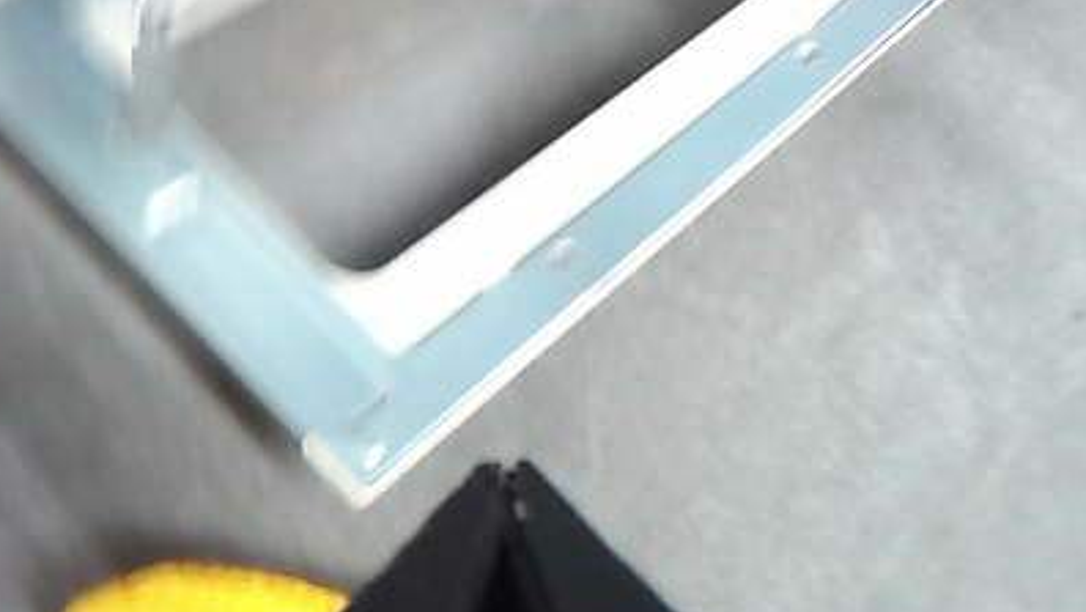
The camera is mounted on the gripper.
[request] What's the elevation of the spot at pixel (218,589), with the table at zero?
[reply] It's 3.5 cm up.
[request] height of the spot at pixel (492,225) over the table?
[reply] It's 4.5 cm up.
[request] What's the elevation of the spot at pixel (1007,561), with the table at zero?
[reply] It's 0.0 cm up.
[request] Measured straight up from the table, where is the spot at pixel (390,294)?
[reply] Its height is 4.5 cm.
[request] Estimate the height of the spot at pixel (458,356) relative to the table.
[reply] It's 4.6 cm up.
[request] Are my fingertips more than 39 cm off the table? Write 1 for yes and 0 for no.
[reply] 0.
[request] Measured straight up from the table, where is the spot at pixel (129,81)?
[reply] Its height is 4.0 cm.
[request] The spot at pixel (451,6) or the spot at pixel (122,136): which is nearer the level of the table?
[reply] It's the spot at pixel (451,6).
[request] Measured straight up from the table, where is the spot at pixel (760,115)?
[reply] It's 4.6 cm up.
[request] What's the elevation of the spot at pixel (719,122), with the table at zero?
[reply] Its height is 4.6 cm.
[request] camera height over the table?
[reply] The camera is at 30.4 cm.
